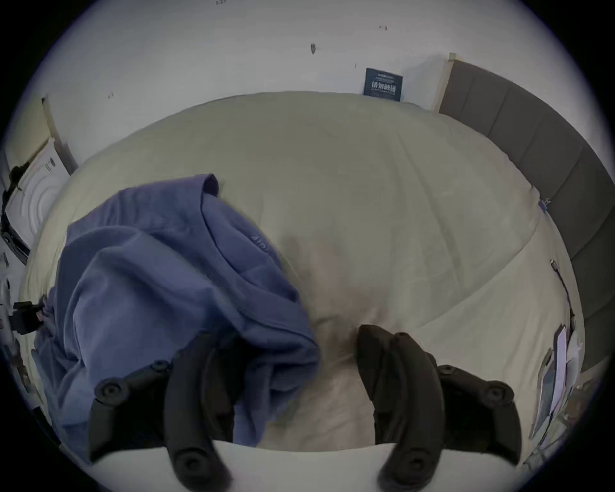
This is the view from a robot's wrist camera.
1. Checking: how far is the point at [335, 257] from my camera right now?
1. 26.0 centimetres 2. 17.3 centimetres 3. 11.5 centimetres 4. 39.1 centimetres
3
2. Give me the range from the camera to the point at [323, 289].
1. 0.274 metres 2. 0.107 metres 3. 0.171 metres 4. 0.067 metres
2
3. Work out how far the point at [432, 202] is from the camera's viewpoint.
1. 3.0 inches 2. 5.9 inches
2
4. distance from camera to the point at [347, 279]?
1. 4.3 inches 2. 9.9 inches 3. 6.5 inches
1
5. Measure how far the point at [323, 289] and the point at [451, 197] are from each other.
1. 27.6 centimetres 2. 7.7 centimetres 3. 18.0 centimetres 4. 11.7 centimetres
3
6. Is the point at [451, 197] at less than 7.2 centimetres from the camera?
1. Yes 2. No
2
